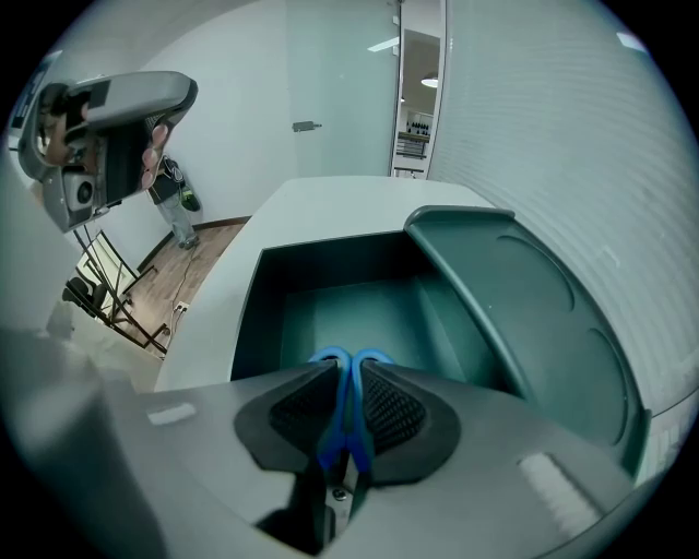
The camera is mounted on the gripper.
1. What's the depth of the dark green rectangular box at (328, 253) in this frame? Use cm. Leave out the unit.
15
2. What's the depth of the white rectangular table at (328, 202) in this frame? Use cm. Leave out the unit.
34
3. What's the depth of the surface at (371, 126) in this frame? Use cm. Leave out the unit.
123
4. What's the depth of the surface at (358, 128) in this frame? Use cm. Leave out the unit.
123
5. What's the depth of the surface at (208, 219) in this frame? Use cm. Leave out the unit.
179
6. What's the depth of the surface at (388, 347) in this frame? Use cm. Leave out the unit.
13
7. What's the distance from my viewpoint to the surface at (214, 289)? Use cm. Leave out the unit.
17
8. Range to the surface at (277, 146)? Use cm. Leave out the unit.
127
